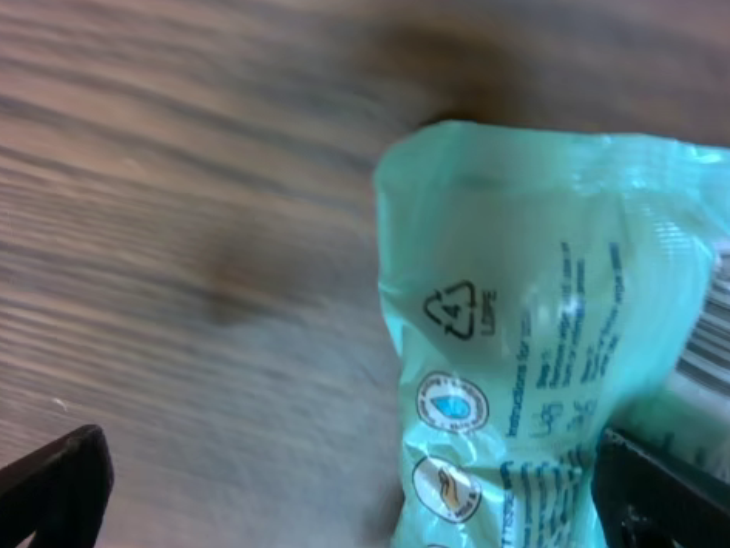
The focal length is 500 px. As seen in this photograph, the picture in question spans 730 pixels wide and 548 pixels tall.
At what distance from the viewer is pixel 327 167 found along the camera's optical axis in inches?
3.94

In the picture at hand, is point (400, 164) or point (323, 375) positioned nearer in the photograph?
point (400, 164)

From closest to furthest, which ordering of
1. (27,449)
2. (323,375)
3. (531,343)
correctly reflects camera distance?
(531,343), (323,375), (27,449)

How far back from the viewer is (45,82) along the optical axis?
100 mm

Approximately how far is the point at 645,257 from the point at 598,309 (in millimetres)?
13

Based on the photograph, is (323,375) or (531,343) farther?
(323,375)

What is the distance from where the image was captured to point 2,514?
6.6 centimetres

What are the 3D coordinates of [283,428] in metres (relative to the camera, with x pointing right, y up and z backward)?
(-0.021, -0.039, -0.127)

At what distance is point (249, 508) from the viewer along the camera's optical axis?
13.9cm

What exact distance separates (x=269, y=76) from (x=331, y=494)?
0.10 meters

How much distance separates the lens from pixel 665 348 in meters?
0.09

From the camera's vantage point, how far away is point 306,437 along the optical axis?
0.13 metres

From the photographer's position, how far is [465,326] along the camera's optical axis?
0.290 feet

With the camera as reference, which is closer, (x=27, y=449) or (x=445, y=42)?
(x=445, y=42)

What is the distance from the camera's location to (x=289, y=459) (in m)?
0.13

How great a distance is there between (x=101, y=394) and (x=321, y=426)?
6.0 centimetres

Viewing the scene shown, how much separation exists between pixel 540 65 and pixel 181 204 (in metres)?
0.08

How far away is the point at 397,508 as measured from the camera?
0.13 meters

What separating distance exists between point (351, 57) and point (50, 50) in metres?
0.06

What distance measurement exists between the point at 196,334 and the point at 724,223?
11.1 cm

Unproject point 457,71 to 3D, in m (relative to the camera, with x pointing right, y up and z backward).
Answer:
(0.017, 0.037, -0.091)

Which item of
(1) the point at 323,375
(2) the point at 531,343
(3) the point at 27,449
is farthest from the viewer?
(3) the point at 27,449

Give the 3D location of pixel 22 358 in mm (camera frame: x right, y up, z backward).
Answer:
(-91, -23, -129)
